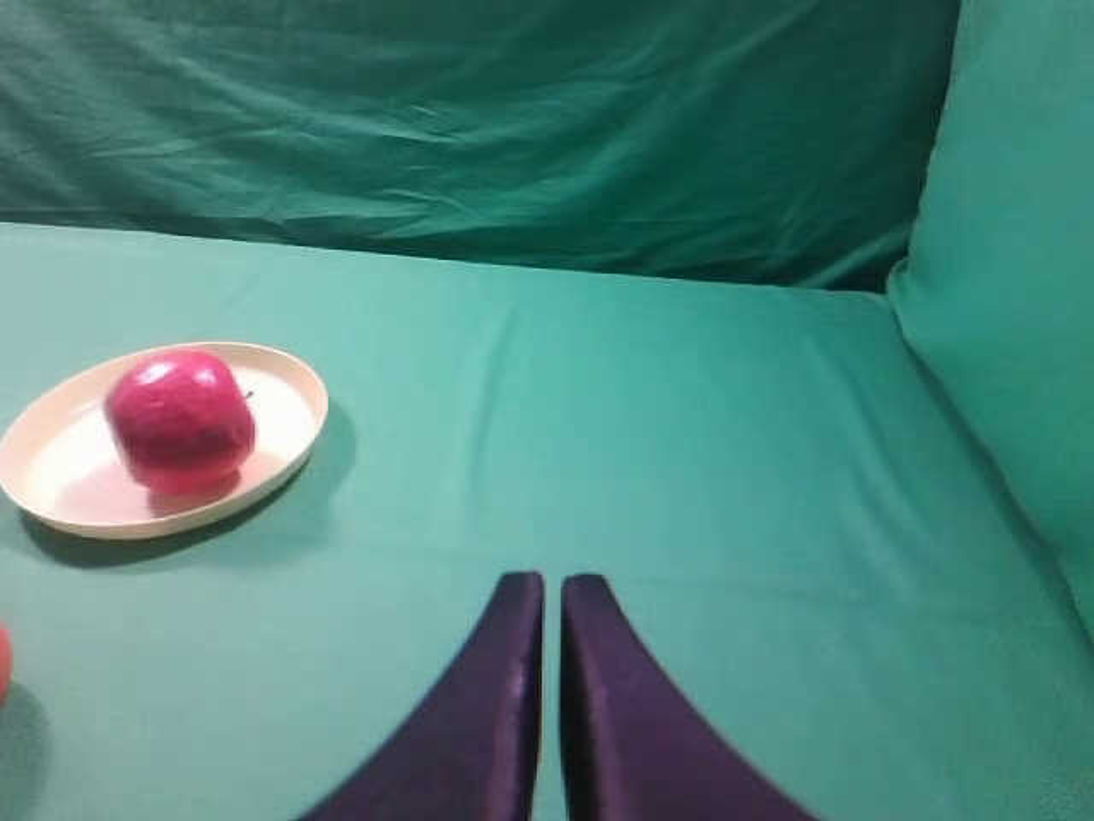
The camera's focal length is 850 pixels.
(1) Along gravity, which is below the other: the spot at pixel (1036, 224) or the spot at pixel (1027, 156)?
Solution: the spot at pixel (1036, 224)
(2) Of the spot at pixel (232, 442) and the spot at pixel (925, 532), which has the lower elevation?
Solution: the spot at pixel (925, 532)
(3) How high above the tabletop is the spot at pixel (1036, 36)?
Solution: about 8.9 inches
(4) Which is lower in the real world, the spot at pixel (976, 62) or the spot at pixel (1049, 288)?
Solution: the spot at pixel (1049, 288)
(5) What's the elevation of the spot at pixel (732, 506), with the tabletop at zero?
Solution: about 0.0 inches
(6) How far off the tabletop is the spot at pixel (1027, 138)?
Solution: about 6.9 inches
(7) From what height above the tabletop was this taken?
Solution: about 13.1 inches
